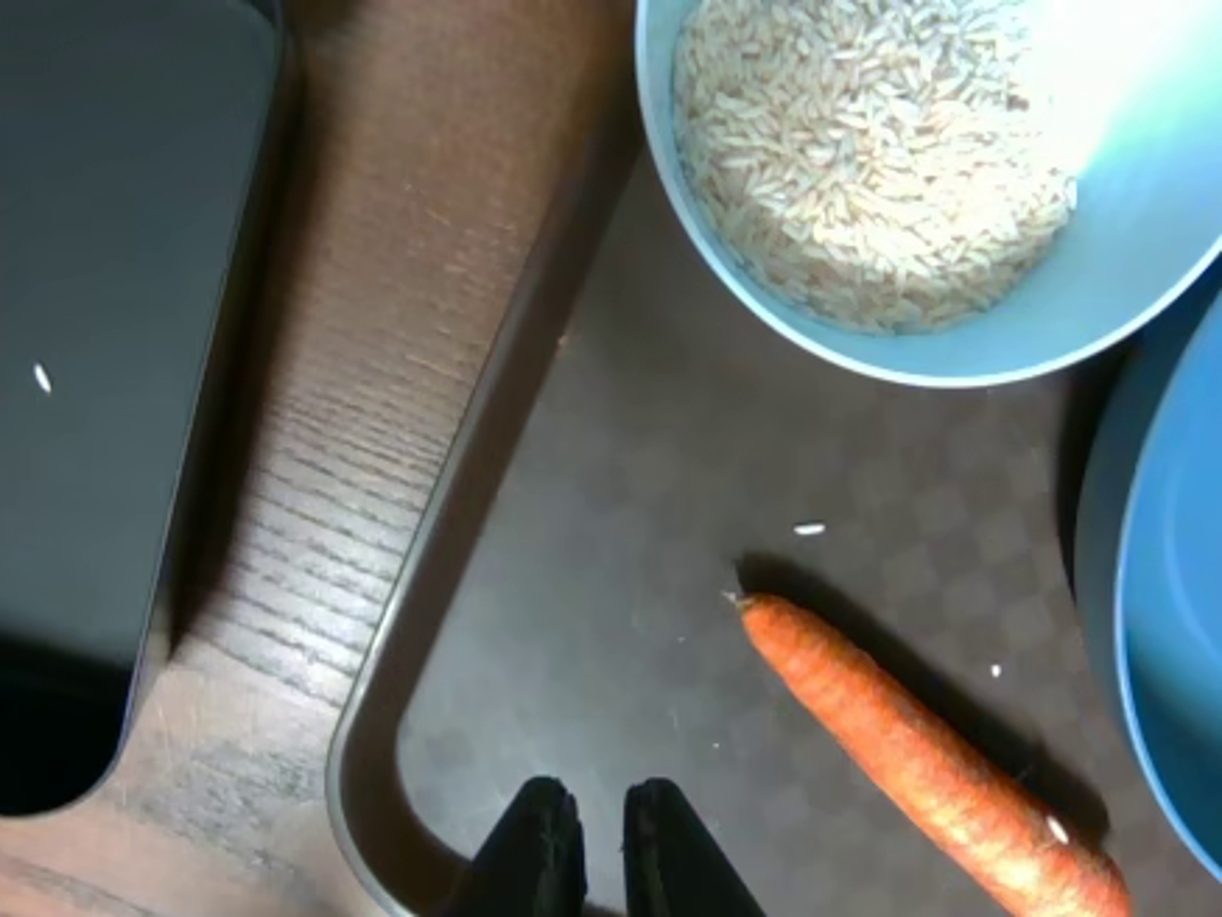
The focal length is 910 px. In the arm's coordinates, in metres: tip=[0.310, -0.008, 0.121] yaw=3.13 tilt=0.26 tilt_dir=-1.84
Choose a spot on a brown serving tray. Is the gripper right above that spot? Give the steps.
Brown serving tray: at (669, 437)
Where the gripper would land: (552, 534)
Gap right in the picture ≈ 0.028 m
Gap up in the picture ≈ 0.023 m
Picture right, in the arm's axes = (cos(yaw), sin(yaw)) = (cos(3.13), sin(3.13)) = (-1.000, 0.012)
Picture up, in the arm's axes = (-sin(yaw), cos(yaw)) = (-0.012, -1.000)
Move = gap right · picture right + gap up · picture up = 0.028 · (-1.000, 0.012) + 0.023 · (-0.012, -1.000) = (-0.028, -0.023) m
New position = tip + move = (0.310, -0.008) + (-0.028, -0.023) = (0.282, -0.031) m
Distance to move = √((-0.028)² + (-0.023)²) = 0.036 m
Lined up (within 0.02 m)? 0.036 ≥ 0.02, so no
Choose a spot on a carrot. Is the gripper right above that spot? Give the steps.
Carrot: at (1052, 882)
Where the gripper would land: (552, 534)
Gap right in the picture ≈ 0.120 m
Gap up in the picture ≈ -0.081 m
Picture right, in the arm's axes = (cos(yaw), sin(yaw)) = (cos(3.13), sin(3.13)) = (-1.000, 0.012)
Picture up, in the arm's axes = (-sin(yaw), cos(yaw)) = (-0.012, -1.000)
Move = gap right · picture right + gap up · picture up = 0.120 · (-1.000, 0.012) + (-0.081) · (-0.012, -1.000) = (-0.119, 0.082) m
New position = tip + move = (0.310, -0.008) + (-0.119, 0.082) = (0.191, 0.074) m
Distance to move = √((-0.119)² + 0.082²) = 0.145 m
Lined up (within 0.02 m)? 0.145 ≥ 0.02, so no
